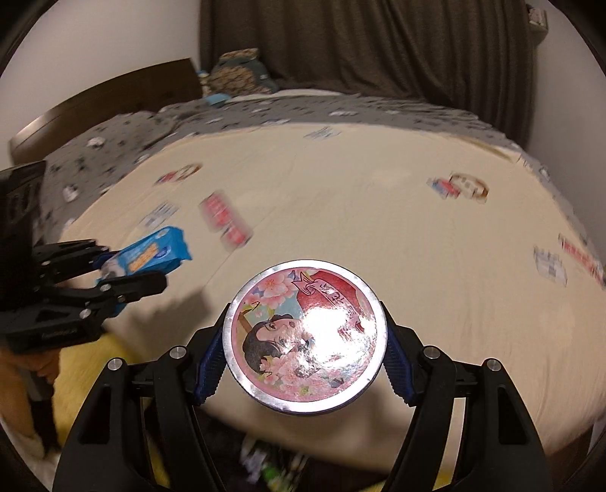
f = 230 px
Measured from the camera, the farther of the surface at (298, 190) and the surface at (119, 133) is the surface at (119, 133).
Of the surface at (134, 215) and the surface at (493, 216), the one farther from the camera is the surface at (134, 215).
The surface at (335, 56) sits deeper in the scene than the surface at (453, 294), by 960 mm.
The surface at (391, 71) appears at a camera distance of 1077 mm.
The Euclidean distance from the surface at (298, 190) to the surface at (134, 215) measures 317 mm.
